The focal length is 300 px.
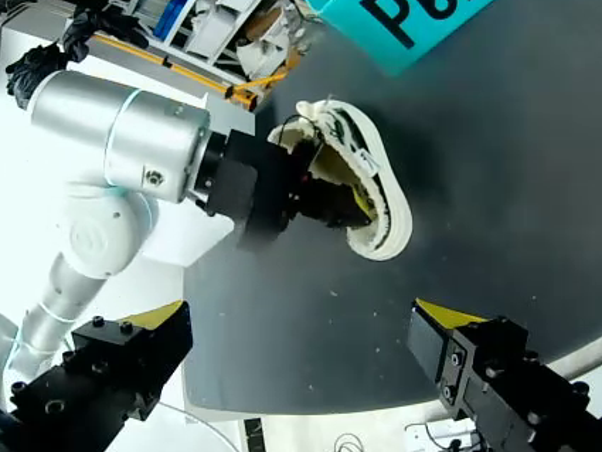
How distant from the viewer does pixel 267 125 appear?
654mm

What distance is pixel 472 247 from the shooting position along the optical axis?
0.256 m

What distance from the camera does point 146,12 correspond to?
192.4cm

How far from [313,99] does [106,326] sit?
0.537 metres

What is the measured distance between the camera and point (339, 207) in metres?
0.313

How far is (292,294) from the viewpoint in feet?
1.473

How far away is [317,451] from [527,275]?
147.7 centimetres

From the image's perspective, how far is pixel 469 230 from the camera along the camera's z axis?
262mm

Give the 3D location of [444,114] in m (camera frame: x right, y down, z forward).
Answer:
(0.170, -0.130, 0.308)

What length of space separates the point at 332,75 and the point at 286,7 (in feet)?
6.193

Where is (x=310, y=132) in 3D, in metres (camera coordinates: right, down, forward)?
(0.010, -0.098, 0.303)

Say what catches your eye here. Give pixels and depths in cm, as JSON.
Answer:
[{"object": "shoe", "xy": [366, 199], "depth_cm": 32.9}]

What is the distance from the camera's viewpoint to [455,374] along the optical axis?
0.075m

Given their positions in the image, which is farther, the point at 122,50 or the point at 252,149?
the point at 122,50

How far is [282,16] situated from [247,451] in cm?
302.5

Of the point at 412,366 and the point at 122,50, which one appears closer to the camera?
the point at 412,366

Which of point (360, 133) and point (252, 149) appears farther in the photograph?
point (360, 133)

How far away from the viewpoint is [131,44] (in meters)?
1.615
